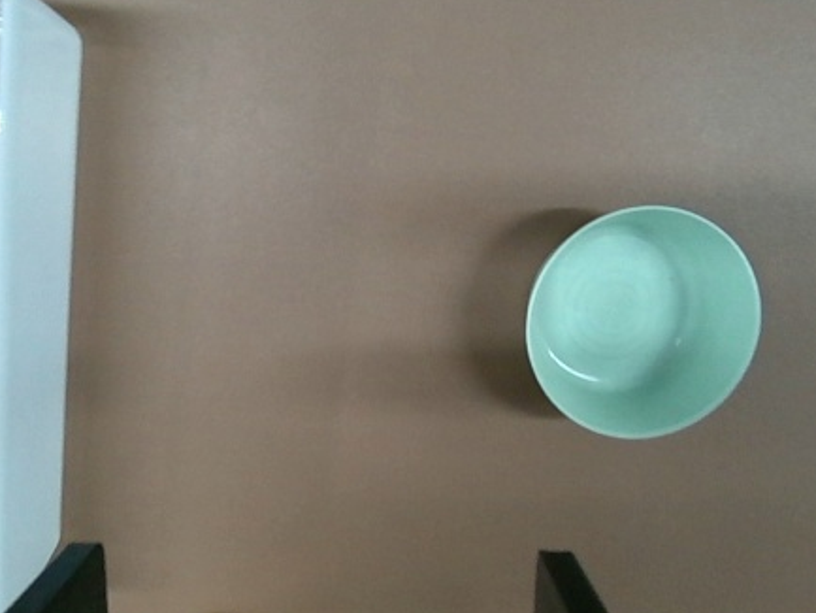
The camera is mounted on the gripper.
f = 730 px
Pulling the mint-green bowl at x=645, y=304 to centre it in the picture: is the trailing edge its right or left side?
Options: right | left
Answer:
right
Is the right half of the image free of the mint-green bowl at x=645, y=304?
Options: no | yes
Answer:
no
